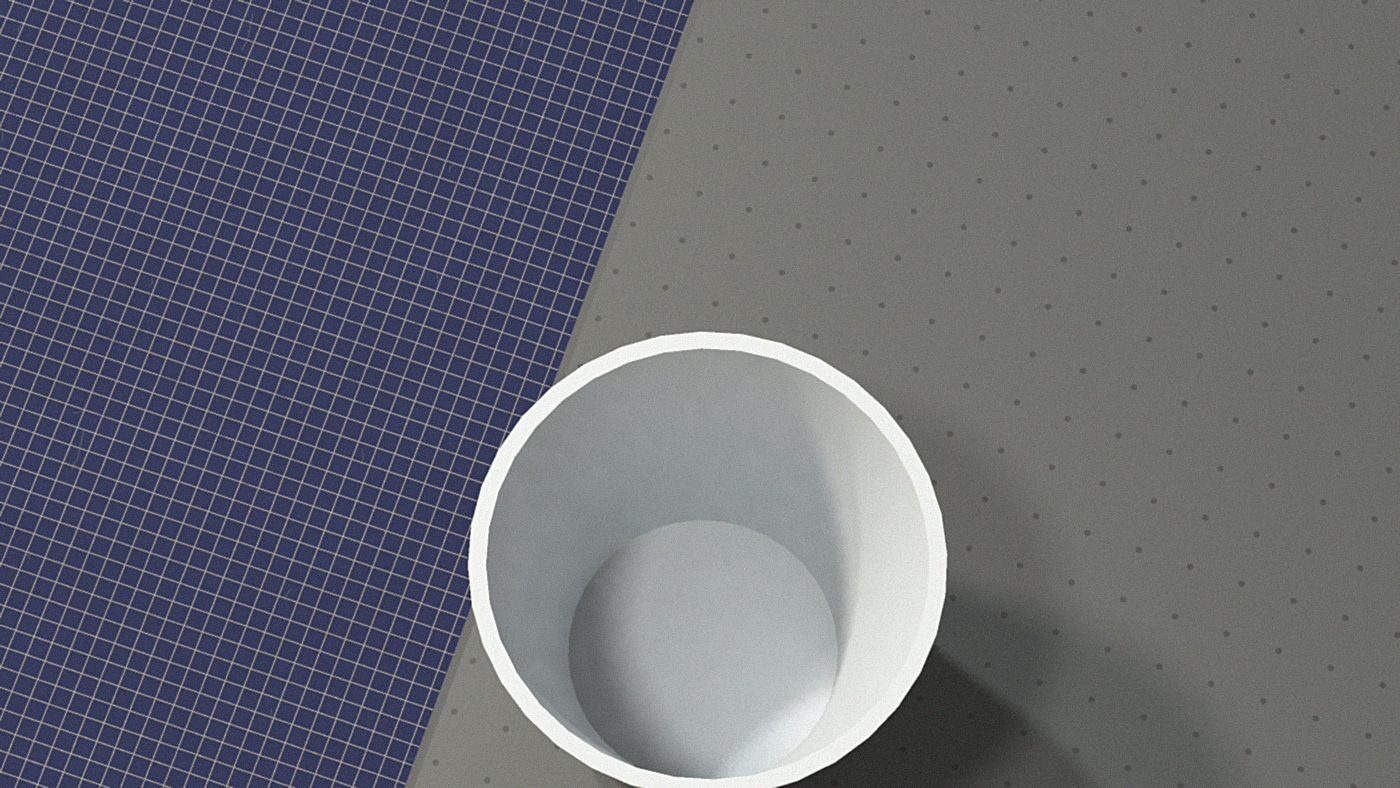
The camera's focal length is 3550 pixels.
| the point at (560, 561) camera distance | 66.4 centimeters |
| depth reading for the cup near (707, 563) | 68.7 centimeters |
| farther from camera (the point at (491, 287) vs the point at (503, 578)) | the point at (491, 287) |
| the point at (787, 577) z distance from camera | 68.6 centimeters |
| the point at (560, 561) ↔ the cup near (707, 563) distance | 3.6 centimeters |
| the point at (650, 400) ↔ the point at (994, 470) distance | 9.0 centimeters |
